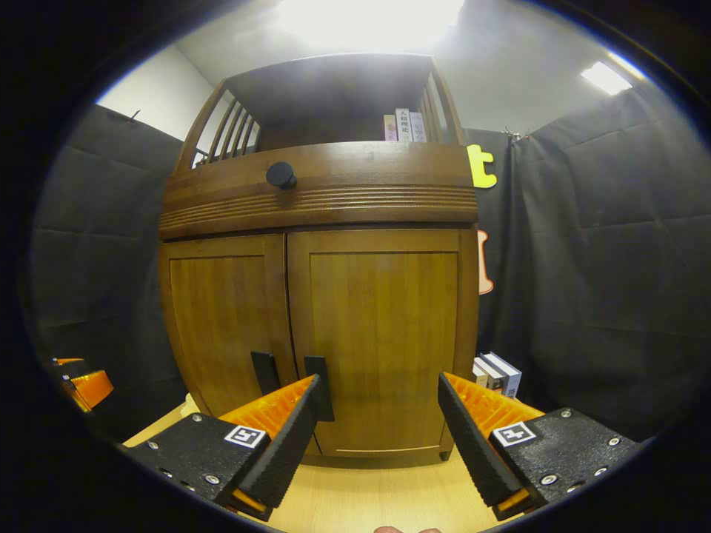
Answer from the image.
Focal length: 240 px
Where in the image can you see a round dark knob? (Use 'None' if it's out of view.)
(281, 175)
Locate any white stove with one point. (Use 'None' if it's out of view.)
None
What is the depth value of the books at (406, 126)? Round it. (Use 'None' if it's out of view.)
55 centimetres.
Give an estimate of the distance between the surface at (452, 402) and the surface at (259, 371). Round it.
32 centimetres.
